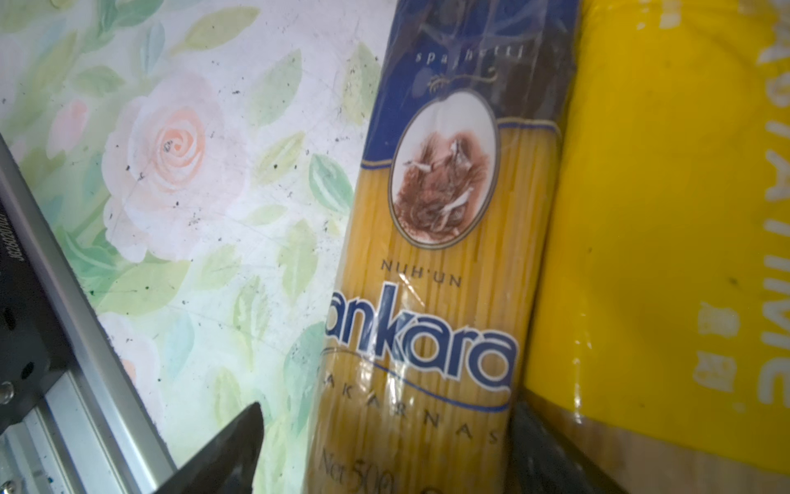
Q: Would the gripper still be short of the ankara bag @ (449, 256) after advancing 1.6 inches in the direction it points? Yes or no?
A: No
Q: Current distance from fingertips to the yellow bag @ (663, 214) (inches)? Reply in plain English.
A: My estimate: 4.2 inches.
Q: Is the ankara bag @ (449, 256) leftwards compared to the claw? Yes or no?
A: No
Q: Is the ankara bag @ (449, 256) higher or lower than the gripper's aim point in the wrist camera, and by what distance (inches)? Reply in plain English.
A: Around 1.8 inches up, I think.
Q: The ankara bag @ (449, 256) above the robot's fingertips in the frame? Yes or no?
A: Yes.
